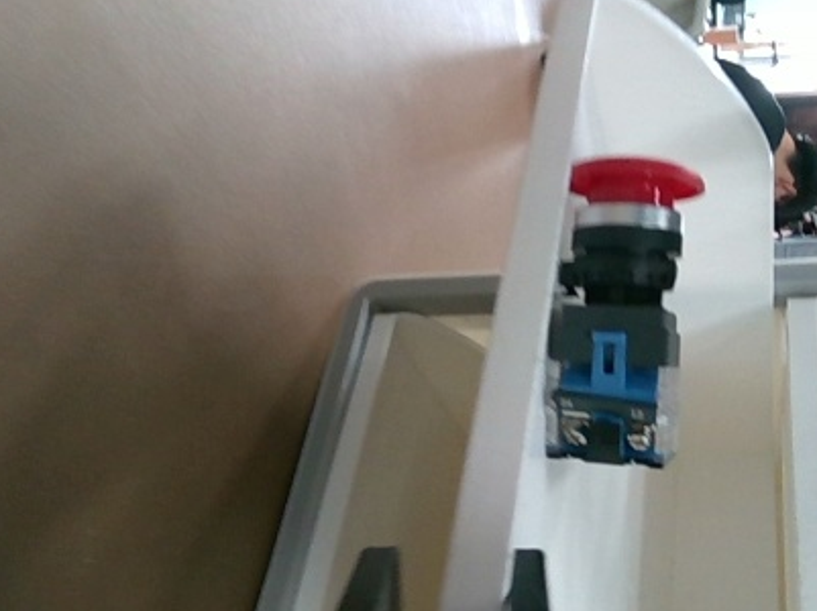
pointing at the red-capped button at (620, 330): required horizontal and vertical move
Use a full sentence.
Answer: Lining the jaws up with the red-capped button at (620, 330) requires a translation of 3.9 cm to the right and 5.0 cm up.
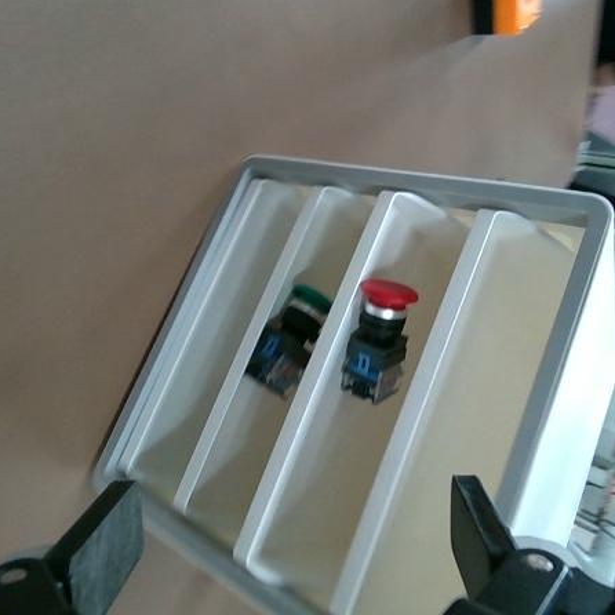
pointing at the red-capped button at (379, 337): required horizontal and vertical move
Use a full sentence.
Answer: Lining the jaws up with the red-capped button at (379, 337) requires a translation of 4.1 cm to the right and 1.5 cm up.
